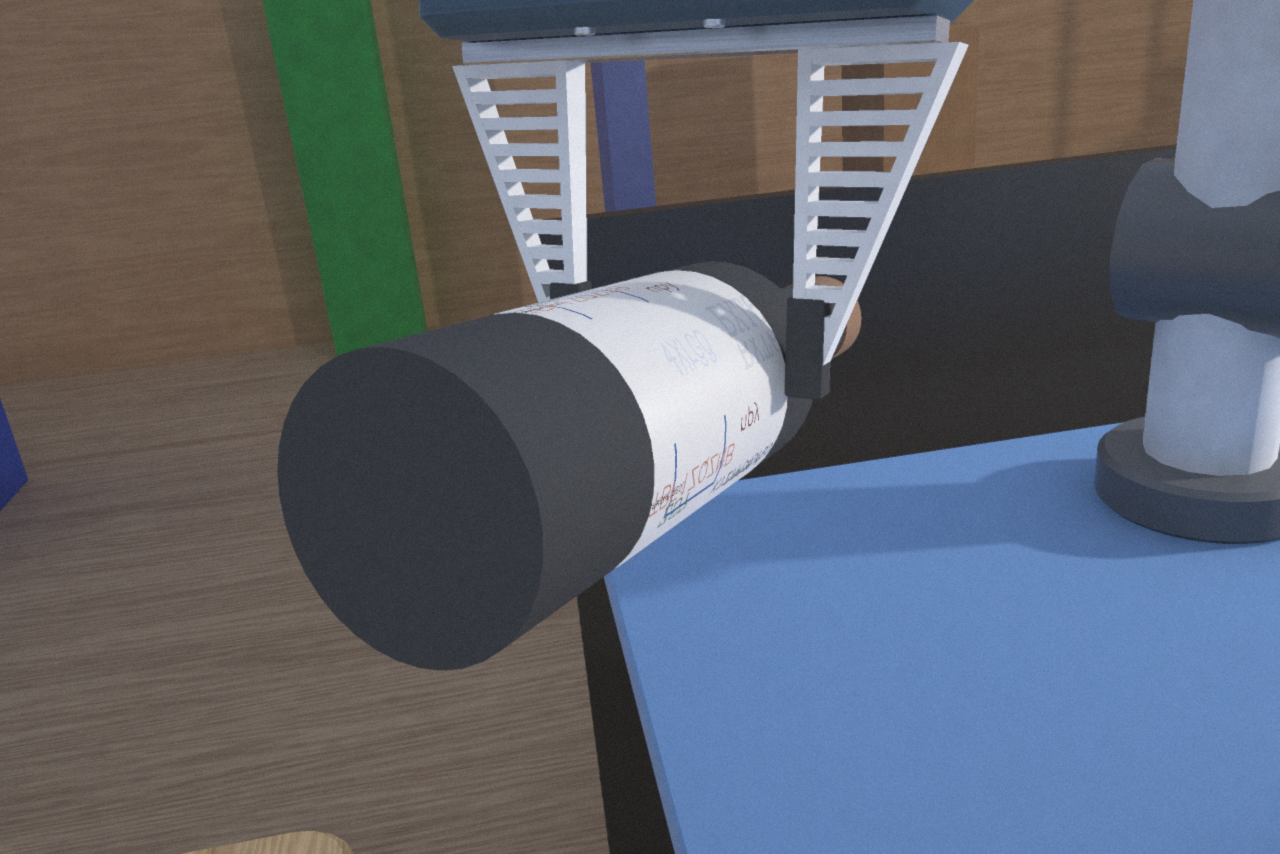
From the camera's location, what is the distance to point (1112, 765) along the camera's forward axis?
0.48 m

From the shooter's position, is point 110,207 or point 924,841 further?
point 110,207

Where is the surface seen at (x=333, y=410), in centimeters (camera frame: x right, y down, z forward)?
(-5.5, -0.3, 18.9)

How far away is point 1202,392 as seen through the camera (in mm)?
642

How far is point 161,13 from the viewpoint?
9.521ft

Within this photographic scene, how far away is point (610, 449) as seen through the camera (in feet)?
0.64

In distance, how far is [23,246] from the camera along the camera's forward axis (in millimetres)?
3057

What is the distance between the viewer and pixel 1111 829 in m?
0.45

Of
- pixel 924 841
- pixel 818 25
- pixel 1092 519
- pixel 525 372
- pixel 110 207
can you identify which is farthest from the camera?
pixel 110 207

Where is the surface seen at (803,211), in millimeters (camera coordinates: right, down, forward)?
(39, -52, 254)

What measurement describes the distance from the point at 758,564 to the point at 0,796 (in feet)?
4.25

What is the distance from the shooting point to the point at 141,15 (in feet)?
9.50

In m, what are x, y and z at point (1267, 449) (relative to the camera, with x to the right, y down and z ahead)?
(0.388, 0.014, 0.652)

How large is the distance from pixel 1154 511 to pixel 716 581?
278 mm

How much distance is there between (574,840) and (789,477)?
705 millimetres

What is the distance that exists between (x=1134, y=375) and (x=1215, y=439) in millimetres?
408

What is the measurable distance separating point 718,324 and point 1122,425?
581 millimetres

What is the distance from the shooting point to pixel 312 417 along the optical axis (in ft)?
0.63

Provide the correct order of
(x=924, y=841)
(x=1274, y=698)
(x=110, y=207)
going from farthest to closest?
1. (x=110, y=207)
2. (x=1274, y=698)
3. (x=924, y=841)

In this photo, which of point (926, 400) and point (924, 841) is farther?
point (926, 400)

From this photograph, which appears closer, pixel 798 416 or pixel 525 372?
pixel 525 372

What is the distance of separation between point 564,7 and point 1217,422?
1.807 feet

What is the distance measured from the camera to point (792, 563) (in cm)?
67.0
